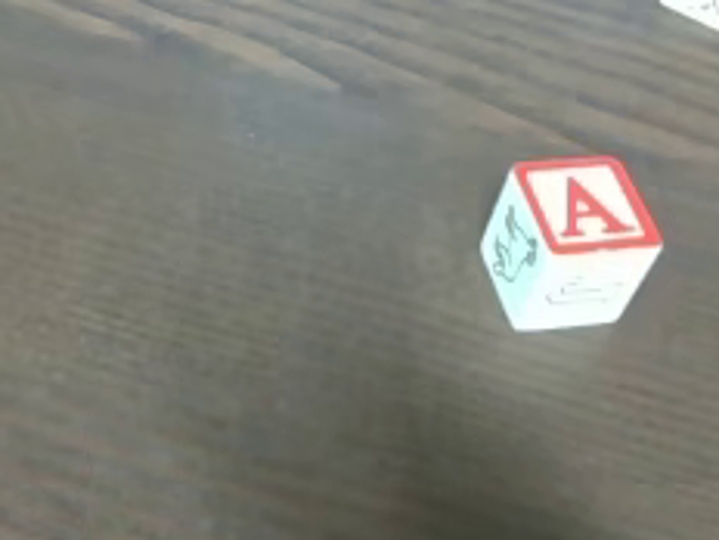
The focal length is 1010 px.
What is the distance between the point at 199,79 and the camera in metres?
0.294

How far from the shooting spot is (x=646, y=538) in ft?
0.742

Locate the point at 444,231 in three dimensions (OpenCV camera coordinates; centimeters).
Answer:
(2.2, -1.0, 27.3)

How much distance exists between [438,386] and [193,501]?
0.066 meters

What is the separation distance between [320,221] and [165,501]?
3.53 inches

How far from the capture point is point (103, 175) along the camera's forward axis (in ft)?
0.868

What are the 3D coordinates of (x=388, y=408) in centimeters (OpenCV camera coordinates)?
(0.6, 3.2, 23.5)

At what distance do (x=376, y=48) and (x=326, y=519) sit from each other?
159mm

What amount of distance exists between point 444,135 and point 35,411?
142 millimetres

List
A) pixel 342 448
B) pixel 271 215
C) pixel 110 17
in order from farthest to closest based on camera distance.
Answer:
pixel 110 17, pixel 271 215, pixel 342 448

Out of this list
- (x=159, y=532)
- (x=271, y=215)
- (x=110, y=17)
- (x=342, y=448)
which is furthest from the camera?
(x=110, y=17)

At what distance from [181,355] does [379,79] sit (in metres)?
0.116

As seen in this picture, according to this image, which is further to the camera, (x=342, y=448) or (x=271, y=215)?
(x=271, y=215)

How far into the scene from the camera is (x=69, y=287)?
0.240 metres

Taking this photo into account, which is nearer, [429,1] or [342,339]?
[342,339]

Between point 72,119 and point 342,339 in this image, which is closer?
point 342,339

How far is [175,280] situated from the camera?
0.812 feet

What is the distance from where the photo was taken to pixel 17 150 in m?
0.265

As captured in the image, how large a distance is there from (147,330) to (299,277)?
41mm

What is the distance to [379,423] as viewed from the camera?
232 mm

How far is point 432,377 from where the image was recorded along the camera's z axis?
0.243 meters

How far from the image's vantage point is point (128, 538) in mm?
204

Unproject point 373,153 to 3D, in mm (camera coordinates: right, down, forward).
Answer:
(3, -32, 287)
